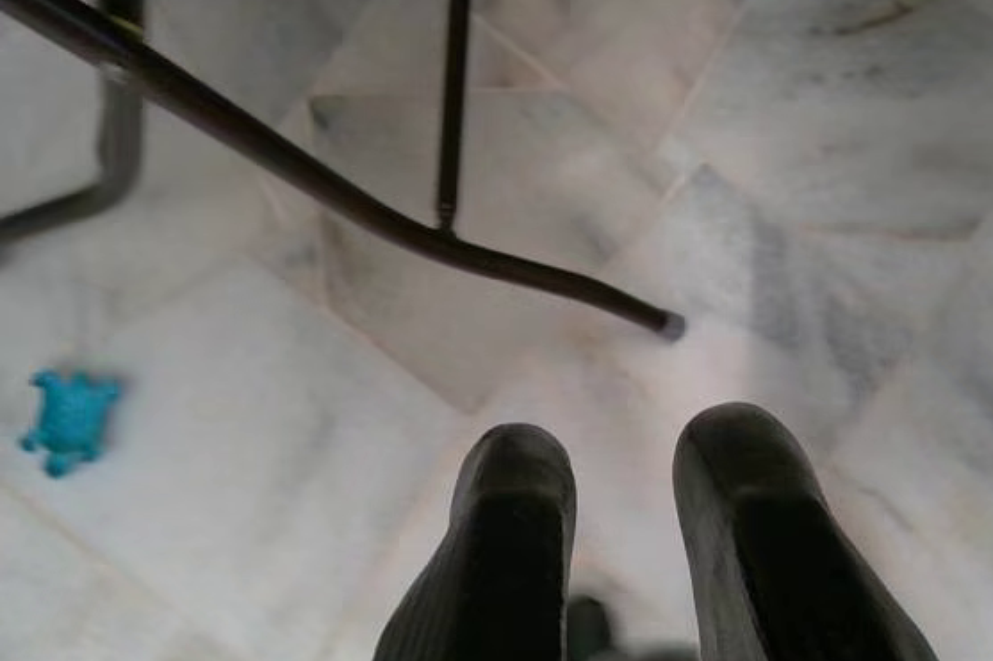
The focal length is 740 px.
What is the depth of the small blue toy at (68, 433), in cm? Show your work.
True size ≈ 9.2 cm
Opposite edges: (61, 477), (79, 370)
Apparent size = √((79 − 61)² + (477 − 370)²) = 109 px
Depth = focal length × true size / apparent size = 740 × 9.2 / 109 = 62.5 cm
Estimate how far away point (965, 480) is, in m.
0.671
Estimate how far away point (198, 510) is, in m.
0.633
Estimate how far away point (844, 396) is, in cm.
67.4
